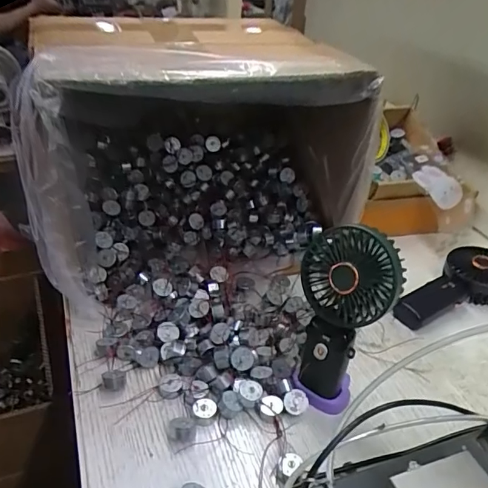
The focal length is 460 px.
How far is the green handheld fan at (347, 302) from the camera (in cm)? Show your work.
Endpoints: (374, 229), (297, 386)
Actual span ≈ 16.4 cm
Span in the image = √((374 − 297)² + (386 − 229)²) = 175 px
Depth = focal length × actual span ÷ span in the image = 460 × 16.4 ÷ 175 = 43.1 cm
